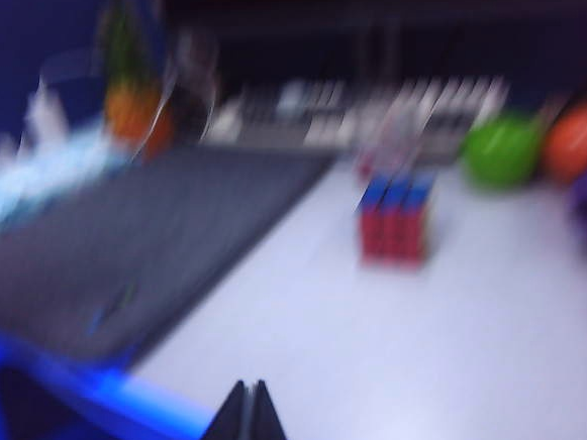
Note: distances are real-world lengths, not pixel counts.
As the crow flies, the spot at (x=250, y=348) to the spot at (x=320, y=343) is 53 mm.
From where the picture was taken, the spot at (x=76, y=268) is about 428 mm away.
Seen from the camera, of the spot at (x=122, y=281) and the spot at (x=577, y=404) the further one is the spot at (x=122, y=281).
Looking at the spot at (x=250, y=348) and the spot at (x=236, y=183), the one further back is the spot at (x=236, y=183).
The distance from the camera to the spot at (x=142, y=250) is 445 mm.
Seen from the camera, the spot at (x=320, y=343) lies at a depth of 342 mm.
